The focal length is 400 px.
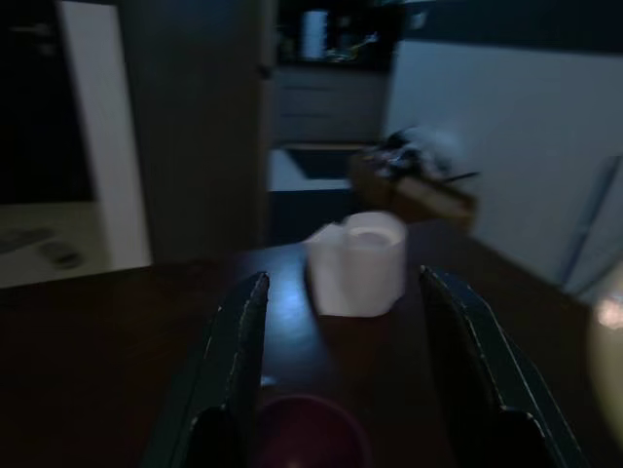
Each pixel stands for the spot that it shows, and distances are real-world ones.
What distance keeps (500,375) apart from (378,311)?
1.341ft

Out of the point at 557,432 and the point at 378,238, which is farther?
the point at 378,238

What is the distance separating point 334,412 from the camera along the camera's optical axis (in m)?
0.292

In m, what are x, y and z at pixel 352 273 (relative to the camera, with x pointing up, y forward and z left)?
(-0.045, 0.448, -0.045)

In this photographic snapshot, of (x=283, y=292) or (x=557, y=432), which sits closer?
(x=557, y=432)

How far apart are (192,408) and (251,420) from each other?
0.049 feet

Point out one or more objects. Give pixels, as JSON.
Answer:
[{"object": "bowl", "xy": [307, 433]}]

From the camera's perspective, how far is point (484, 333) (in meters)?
0.079

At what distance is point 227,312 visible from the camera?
8.7 centimetres

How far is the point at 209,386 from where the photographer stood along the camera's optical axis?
0.069 metres

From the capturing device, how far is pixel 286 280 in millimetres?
531

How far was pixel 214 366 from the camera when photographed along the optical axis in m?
0.072

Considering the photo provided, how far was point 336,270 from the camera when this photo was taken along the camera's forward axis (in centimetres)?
46.1

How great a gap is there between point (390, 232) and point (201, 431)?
1.290ft

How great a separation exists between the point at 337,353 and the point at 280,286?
13.1 cm

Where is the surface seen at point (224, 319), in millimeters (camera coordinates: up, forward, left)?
(-18, 84, 18)

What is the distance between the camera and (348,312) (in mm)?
467
